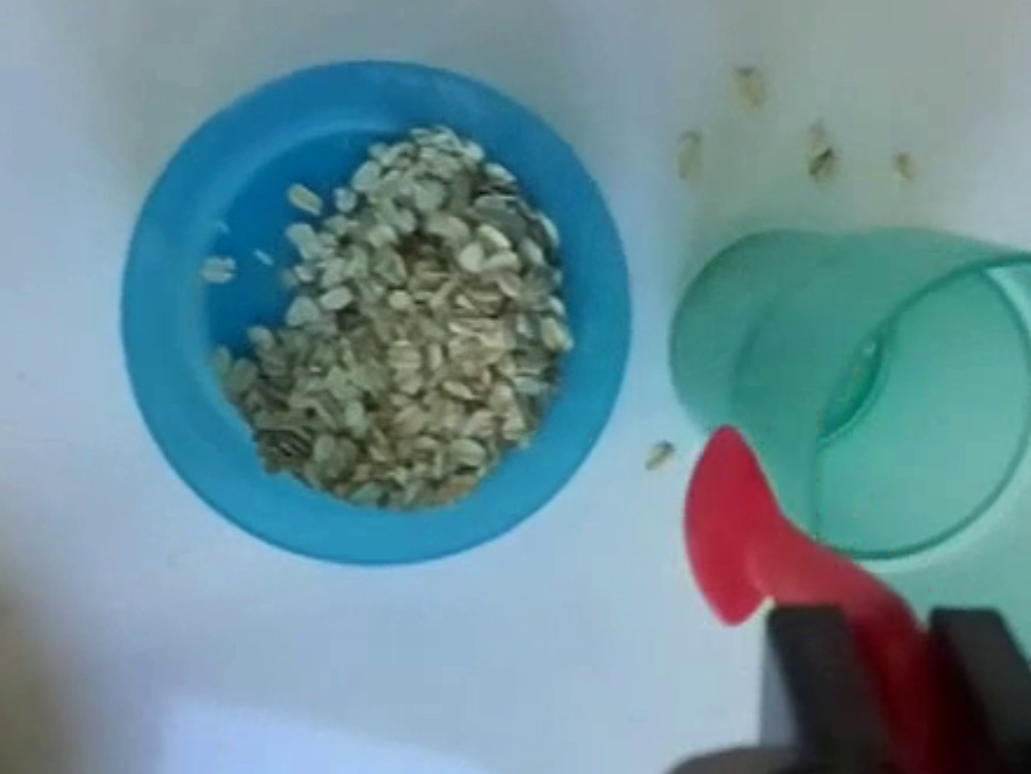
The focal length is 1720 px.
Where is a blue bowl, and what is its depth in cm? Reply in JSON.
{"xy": [300, 129], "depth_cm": 42.7}
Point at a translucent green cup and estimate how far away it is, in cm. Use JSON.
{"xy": [955, 379], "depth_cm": 33.4}
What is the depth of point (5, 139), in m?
0.419
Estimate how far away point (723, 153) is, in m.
0.455
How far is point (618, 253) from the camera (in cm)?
43.6
